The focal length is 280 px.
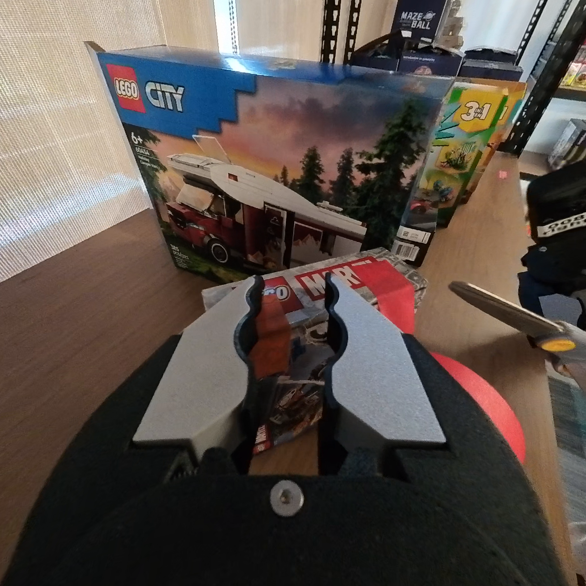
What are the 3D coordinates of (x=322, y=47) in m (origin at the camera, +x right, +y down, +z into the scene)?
(0.089, -0.716, 0.851)

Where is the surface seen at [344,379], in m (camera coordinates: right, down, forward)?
(0.015, 0.024, 0.077)

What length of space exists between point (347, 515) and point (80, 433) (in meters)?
0.062

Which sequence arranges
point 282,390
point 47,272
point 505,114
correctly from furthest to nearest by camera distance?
point 505,114
point 47,272
point 282,390

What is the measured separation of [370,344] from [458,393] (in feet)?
0.088

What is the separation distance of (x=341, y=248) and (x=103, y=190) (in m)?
0.386

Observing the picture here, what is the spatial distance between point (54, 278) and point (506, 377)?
1.748 feet

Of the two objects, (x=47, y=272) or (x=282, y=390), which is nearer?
(x=282, y=390)

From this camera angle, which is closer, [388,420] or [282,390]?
[388,420]

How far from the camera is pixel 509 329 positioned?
1.074ft

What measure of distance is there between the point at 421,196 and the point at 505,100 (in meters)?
0.143

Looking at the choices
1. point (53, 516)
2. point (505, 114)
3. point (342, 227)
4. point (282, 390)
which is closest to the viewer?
point (53, 516)

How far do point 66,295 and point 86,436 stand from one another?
35.1cm

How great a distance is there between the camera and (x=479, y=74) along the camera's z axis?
0.878m

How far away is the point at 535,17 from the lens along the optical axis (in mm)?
1477

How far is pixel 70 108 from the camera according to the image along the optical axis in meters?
0.359

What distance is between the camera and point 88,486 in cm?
5.5

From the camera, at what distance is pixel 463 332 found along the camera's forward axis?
1.056ft

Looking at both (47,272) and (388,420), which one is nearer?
(388,420)

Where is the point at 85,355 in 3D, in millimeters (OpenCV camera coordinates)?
(-205, 63, 278)

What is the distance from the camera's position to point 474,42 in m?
2.323

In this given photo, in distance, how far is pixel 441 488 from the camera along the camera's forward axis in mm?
53

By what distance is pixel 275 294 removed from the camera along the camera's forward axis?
5.99 inches
